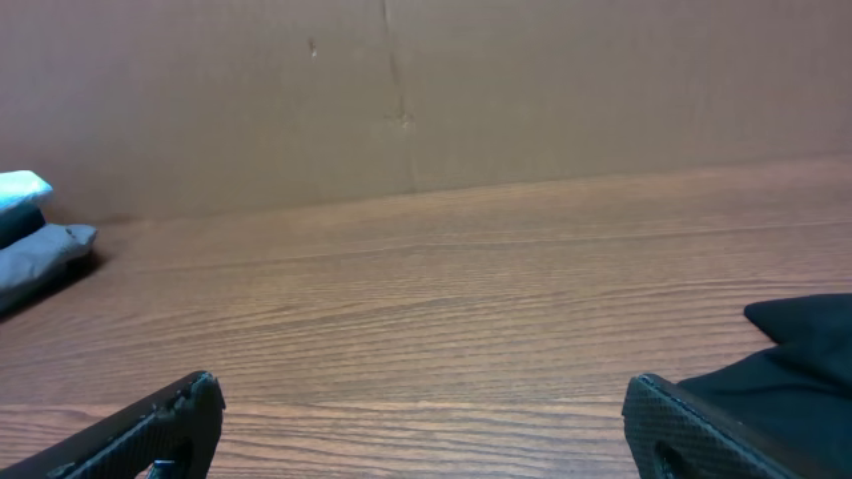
[INFO] the dark fabric @ (786, 390) forward separation from the gripper tips along the gripper's pointing direction: 13.9 cm
[INFO] the dark fabric @ (786, 390) L/R of the gripper: Right
